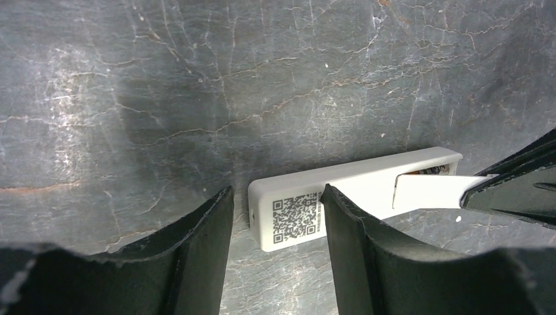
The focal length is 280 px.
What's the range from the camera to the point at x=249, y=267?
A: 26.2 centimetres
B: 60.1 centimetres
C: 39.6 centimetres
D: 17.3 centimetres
D: 17.3 centimetres
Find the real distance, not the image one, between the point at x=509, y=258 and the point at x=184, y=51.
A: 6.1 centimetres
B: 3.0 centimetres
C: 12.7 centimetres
C: 12.7 centimetres
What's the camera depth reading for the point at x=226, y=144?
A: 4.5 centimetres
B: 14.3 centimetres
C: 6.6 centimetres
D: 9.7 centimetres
B: 14.3 centimetres
